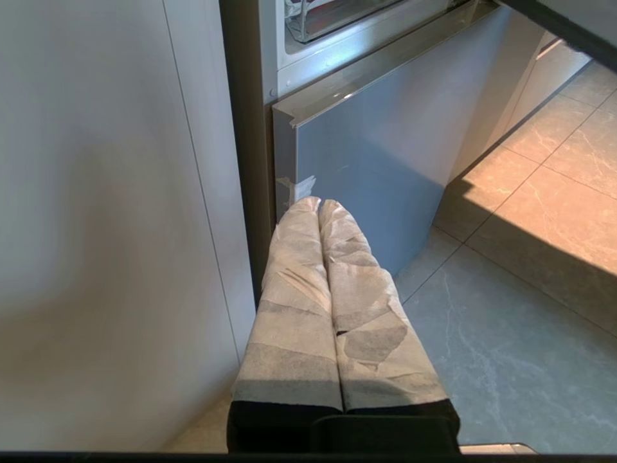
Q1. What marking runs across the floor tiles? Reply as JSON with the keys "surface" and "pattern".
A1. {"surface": "floor tiles", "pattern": "thin, pale marble-like veins"}

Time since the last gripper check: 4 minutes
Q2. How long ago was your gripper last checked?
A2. 4 minutes ago

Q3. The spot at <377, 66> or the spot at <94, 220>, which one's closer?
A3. the spot at <94, 220>

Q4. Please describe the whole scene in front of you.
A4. My two tape-wrapped gripper fingers point toward an open grey-blue panel on what looks like an appliance or cabinet. A tall, smooth pale surface fills the left side. On the right is a tiled floor, partly in bright light and partly in shadow.

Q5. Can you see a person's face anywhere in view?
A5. No, no face is visible.

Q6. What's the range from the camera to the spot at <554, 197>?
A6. 165.1 centimeters

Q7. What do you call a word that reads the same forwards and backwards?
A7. A word that reads the same in both directions is called a palindrome.

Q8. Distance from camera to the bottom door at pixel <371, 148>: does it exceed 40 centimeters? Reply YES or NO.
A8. YES

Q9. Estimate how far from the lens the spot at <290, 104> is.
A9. 56.5 centimeters

